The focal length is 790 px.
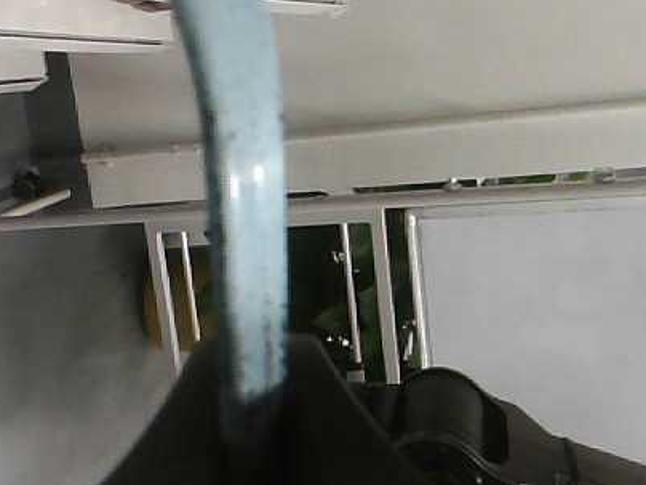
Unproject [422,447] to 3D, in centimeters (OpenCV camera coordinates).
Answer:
(5.3, 10.9, 43.9)

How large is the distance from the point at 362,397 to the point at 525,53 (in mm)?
1018

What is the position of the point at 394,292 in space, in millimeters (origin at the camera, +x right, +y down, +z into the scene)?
(107, 75, 1218)

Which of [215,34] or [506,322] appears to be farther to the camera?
[506,322]

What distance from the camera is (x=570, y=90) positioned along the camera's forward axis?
4.492ft

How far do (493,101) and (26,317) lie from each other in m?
0.993

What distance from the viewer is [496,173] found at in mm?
1427

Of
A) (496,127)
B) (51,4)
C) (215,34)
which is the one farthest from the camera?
(496,127)

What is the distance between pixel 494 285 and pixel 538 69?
1.406 feet

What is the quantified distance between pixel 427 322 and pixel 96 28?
0.639m

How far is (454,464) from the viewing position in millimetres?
438

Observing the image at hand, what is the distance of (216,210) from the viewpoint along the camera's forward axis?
8.6cm

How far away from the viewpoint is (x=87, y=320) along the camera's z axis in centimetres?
178.8

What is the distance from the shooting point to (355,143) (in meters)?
1.465

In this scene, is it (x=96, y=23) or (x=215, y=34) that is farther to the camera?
(x=96, y=23)

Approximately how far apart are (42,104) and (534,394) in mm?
1100

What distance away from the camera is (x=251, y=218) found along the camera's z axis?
88 mm

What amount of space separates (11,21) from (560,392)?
2.936 ft

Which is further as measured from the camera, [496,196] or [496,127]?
[496,127]

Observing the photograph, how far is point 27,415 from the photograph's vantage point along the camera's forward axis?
61.44 inches

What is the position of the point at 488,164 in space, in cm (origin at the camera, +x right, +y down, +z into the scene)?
(29.2, -14.1, 142.7)

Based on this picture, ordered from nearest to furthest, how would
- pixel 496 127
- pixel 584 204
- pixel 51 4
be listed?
1. pixel 51 4
2. pixel 584 204
3. pixel 496 127

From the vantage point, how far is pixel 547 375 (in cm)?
118.6
